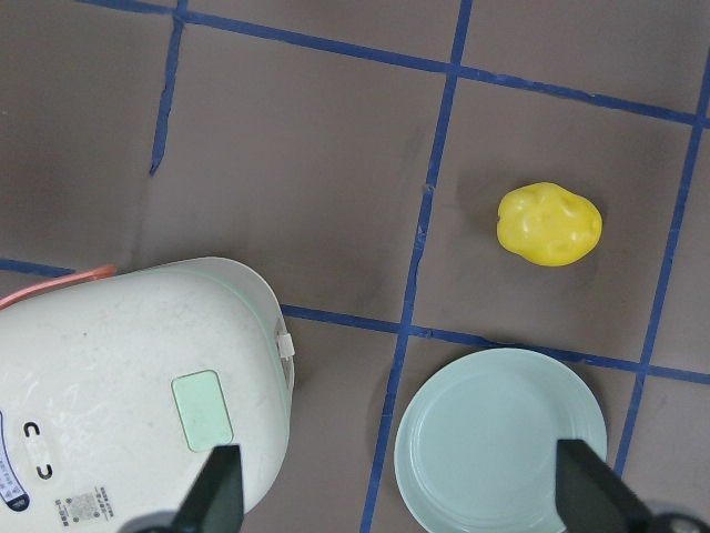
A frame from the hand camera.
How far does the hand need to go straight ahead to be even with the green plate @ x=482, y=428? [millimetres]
319 millimetres in the pointing direction.
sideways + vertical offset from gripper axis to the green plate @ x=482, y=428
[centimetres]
To center the green plate @ x=482, y=428 on the tool axis, the gripper moves 10.5 centimetres to the right and 12.6 centimetres down.
